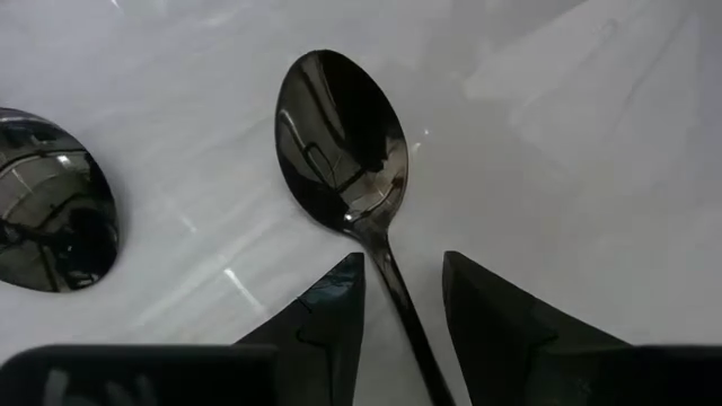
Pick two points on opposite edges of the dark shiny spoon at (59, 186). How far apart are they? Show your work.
Physical size ≈ 4.5 cm
Endpoints: (59, 128), (59, 291)
Apparent size = 291 - 128 = 163 px
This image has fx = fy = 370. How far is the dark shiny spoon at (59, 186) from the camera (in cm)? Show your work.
Distance from the camera = focal length × physical size / apparent size = 370 × 4.5 / 163 = 10.2 cm
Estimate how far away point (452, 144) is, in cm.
12.5
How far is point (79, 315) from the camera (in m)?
0.097
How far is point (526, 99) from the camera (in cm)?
13.4
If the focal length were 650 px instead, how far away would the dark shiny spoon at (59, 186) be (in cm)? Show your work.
Distance from the camera = focal length × physical size / apparent size = 650 × 4.5 / 163 = 17.9 cm
